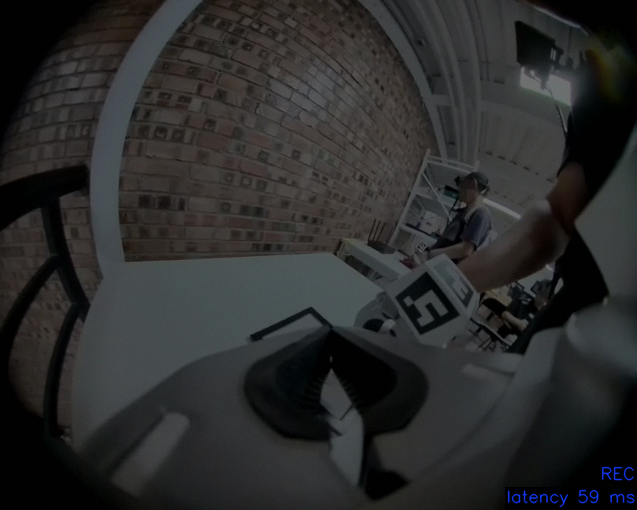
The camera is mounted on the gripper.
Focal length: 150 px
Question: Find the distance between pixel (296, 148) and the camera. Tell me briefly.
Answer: About 23.6 in from the camera.

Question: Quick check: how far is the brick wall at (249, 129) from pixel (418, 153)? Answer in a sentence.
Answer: My estimate is 67.1 in.

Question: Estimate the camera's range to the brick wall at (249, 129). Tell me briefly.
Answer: 17.5 in or so.

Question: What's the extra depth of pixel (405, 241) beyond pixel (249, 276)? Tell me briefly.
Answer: Just about 65.0 in.

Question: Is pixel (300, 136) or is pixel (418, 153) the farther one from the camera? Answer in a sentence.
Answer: My answer is pixel (418, 153).

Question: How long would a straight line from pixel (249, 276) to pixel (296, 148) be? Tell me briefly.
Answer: Close to 23.2 in.

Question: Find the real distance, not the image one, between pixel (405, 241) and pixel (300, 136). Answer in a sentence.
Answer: My estimate is 78.5 in.

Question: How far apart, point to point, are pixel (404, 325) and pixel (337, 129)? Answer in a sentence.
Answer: I get 35.6 in.

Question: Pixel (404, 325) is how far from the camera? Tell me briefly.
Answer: About 6.5 in from the camera.

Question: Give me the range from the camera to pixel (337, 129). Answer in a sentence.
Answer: It's roughly 26.2 in from the lens.

